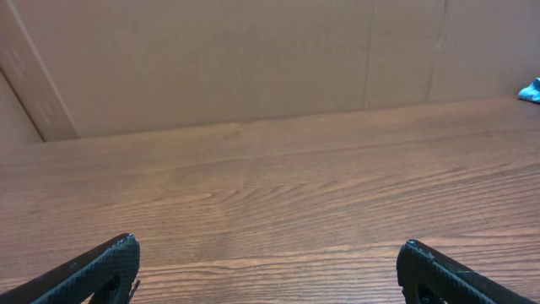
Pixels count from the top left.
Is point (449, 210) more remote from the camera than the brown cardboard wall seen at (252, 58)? No.
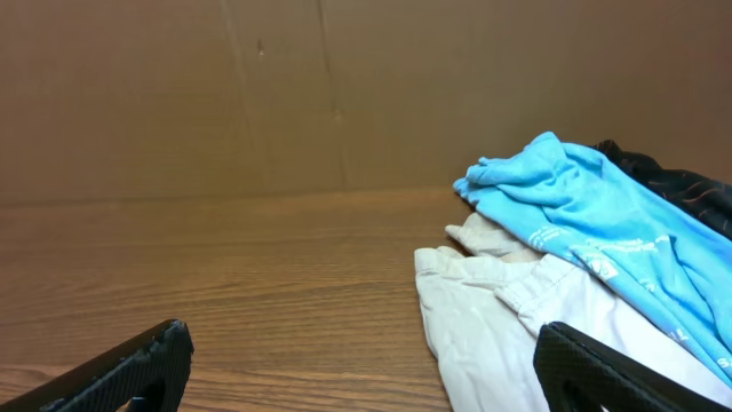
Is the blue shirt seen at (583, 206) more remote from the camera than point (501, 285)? Yes.
